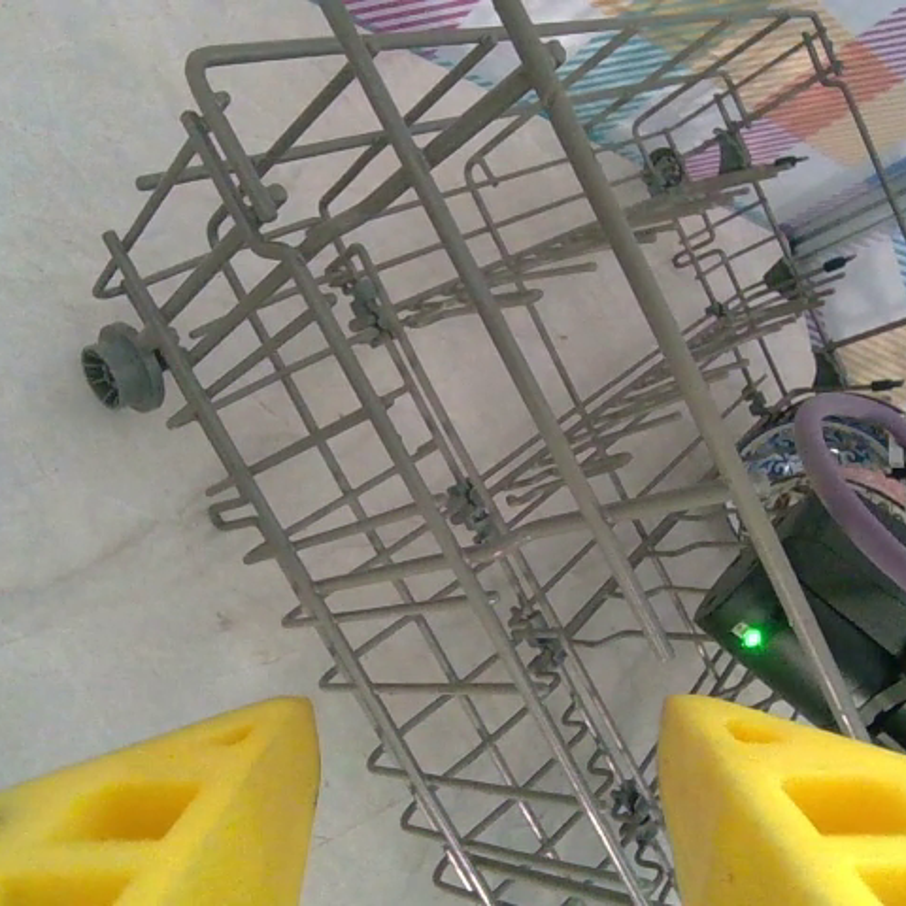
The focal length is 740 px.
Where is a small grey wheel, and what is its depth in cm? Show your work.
Pixel: (121, 369)
Edges: (122, 323), (122, 406)
Apparent size = 406 − 323 = 83 px
Actual size ≈ 3.2 cm
Distance = focal length × actual size / apparent size = 740 × 3.2 / 83 = 28.5 cm
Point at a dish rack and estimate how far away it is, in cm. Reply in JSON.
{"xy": [478, 589], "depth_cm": 19.8}
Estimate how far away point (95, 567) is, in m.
0.284
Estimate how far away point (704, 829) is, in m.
0.076
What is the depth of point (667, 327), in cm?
13.6
